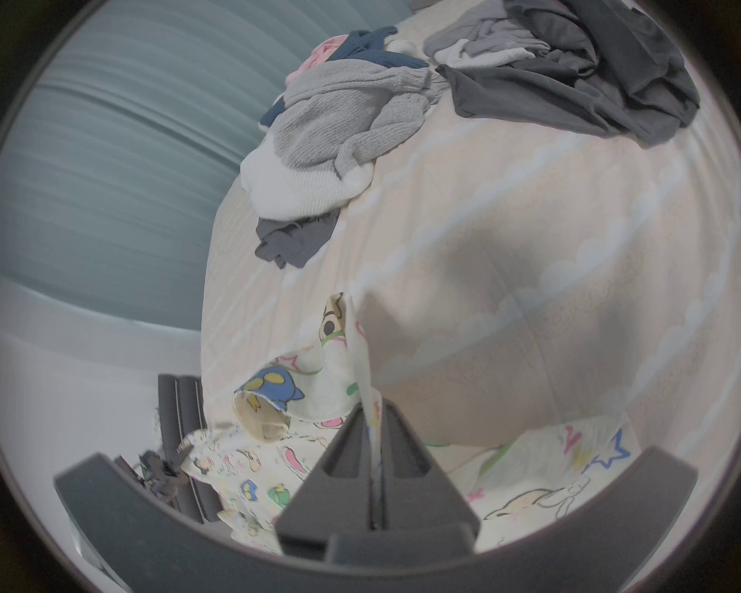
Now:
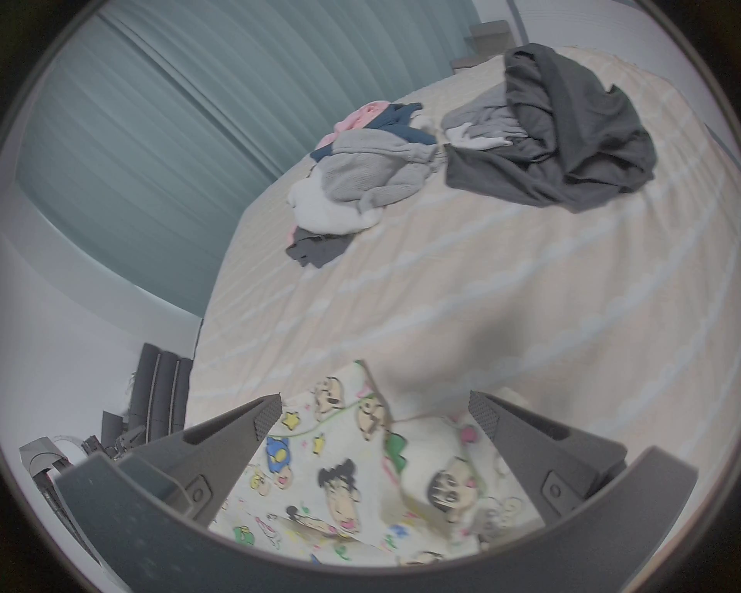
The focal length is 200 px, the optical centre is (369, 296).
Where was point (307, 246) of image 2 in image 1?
[279, 241]
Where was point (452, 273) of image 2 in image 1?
[516, 250]
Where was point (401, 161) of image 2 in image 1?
[385, 94]
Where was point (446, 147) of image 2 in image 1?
[442, 70]
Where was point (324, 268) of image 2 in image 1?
[308, 267]
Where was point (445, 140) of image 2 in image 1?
[436, 64]
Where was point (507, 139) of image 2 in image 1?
[528, 50]
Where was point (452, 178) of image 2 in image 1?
[466, 103]
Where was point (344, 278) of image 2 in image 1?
[339, 279]
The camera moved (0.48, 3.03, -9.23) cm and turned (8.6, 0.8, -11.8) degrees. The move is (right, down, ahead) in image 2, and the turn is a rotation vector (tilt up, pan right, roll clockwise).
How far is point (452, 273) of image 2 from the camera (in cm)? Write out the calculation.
Same point in image 1: (516, 250)
Lens distortion: too large to triangulate
Depth by eye ≈ 19.9 cm
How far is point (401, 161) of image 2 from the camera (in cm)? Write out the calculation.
Same point in image 1: (385, 94)
Lens distortion: too large to triangulate
Depth by eye ≈ 28.5 cm
